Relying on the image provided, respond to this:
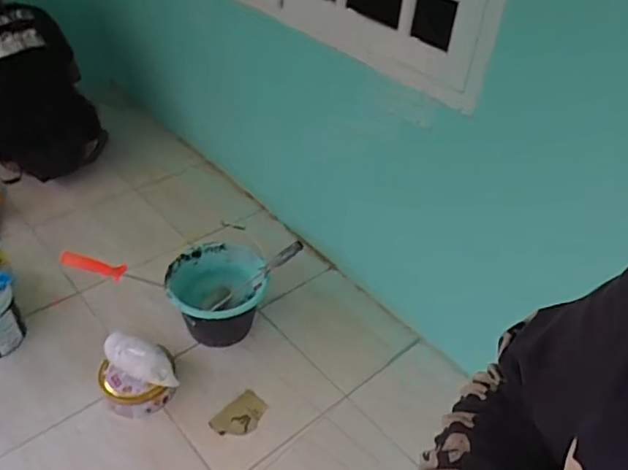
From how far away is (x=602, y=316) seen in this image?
0.913ft

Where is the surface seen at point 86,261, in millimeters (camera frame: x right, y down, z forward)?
(-537, 63, 1301)

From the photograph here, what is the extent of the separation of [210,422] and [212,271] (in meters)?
0.43

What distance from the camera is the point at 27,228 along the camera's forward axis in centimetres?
198.7

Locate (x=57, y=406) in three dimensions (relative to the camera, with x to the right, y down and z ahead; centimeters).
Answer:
(-69.4, 46.4, 148.8)

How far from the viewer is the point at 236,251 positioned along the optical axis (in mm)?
1627

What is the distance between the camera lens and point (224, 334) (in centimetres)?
162.4

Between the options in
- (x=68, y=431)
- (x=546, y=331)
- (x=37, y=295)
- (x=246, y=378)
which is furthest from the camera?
(x=37, y=295)

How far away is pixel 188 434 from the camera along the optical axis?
53.71 inches

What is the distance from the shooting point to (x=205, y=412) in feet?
4.62

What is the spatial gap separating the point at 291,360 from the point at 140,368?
441 mm

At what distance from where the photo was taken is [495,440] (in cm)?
29.5

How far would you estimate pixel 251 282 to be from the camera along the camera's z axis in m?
1.58

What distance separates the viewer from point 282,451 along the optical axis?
4.442 feet

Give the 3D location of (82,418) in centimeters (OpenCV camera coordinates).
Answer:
(-58.2, 46.2, 138.1)

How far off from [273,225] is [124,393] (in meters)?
0.89

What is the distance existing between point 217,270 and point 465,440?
4.458 ft

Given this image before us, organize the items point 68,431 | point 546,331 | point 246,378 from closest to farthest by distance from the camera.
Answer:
point 546,331 → point 68,431 → point 246,378

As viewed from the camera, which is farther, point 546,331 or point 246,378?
point 246,378

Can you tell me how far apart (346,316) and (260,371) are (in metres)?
0.36

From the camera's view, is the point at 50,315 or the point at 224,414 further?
the point at 50,315

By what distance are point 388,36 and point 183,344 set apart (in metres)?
1.02
